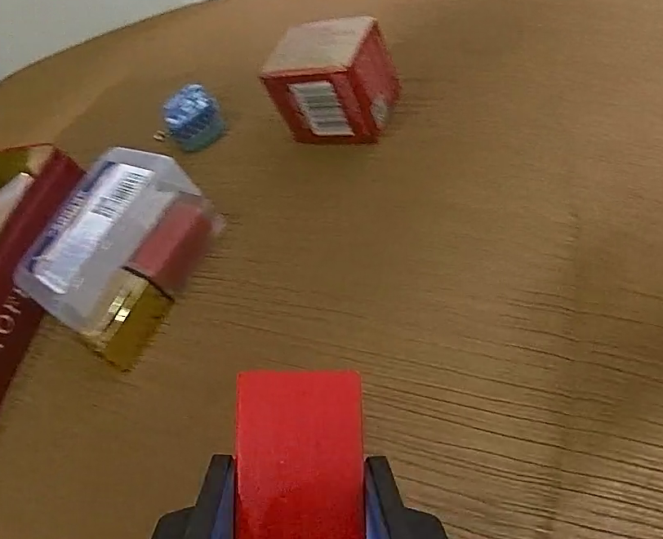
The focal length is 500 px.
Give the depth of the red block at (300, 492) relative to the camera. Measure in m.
About 0.101 m
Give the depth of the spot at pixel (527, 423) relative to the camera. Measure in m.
About 0.147 m
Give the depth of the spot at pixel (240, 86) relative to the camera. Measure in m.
About 0.303 m
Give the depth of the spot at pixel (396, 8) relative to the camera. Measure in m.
About 0.304 m
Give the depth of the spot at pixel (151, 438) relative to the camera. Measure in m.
About 0.186 m
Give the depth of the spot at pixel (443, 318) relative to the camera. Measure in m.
About 0.176 m
